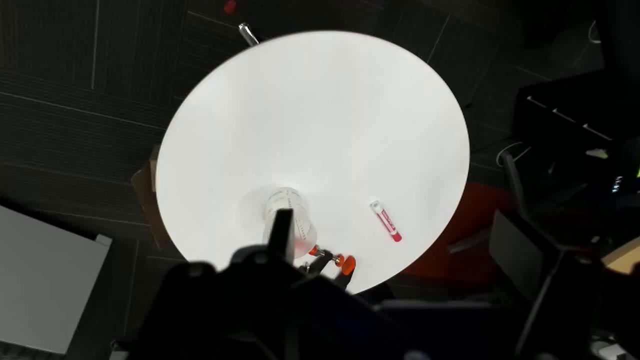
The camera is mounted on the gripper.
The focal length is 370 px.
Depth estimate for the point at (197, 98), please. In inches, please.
Roughly 22.3 in.
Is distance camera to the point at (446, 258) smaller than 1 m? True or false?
false
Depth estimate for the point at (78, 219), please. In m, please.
About 1.398 m from the camera.
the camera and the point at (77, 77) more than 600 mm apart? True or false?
true
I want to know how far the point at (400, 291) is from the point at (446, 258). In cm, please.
My estimate is 31.6 cm.
